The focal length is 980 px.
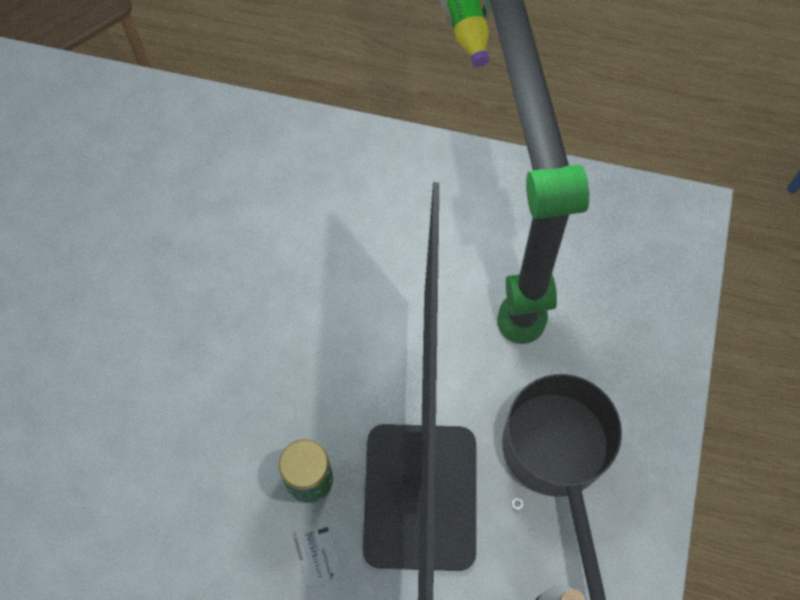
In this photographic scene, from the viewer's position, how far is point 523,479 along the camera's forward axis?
4.885 ft

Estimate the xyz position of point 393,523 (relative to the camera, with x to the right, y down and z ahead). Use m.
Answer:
(-0.010, 0.337, 1.481)

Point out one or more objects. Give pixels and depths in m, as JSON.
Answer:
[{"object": "monitor", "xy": [452, 471], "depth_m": 1.512}, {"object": "bottle", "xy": [470, 29], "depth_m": 1.682}]

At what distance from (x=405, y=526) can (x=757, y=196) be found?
1.635 meters

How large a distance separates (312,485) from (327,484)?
0.057 m

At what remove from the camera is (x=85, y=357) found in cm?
158.8

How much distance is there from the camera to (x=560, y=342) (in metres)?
1.604

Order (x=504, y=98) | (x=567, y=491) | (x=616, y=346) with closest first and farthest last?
(x=567, y=491), (x=616, y=346), (x=504, y=98)

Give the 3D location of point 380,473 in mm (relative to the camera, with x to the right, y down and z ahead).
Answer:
(-30, 266, 1510)

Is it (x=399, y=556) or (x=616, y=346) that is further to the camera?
(x=616, y=346)

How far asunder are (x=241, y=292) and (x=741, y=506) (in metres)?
1.379

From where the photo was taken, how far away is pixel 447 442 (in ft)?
5.017

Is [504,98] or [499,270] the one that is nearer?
[499,270]

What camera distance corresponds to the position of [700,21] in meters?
2.869

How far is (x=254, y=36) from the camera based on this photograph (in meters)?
2.837

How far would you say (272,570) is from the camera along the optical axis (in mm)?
1464

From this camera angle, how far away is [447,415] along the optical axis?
5.104ft

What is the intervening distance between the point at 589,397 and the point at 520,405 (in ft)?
0.357
